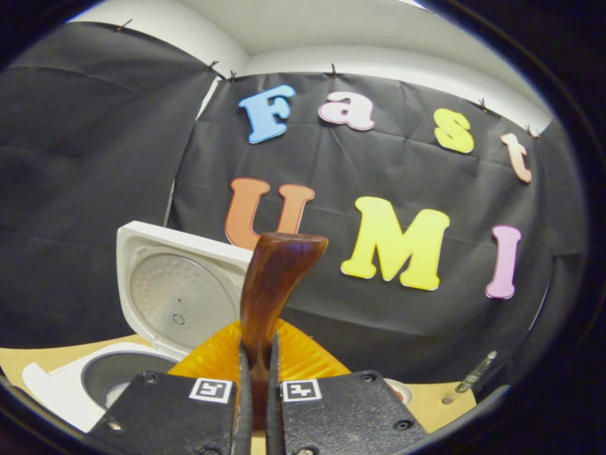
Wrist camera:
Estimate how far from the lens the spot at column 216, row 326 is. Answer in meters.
0.237 meters
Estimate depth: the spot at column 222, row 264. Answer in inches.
8.8 inches
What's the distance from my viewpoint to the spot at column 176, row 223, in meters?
0.746 meters
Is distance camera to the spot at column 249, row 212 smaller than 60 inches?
yes
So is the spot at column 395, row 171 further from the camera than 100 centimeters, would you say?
no
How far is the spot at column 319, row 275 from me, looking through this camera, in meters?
0.689 meters
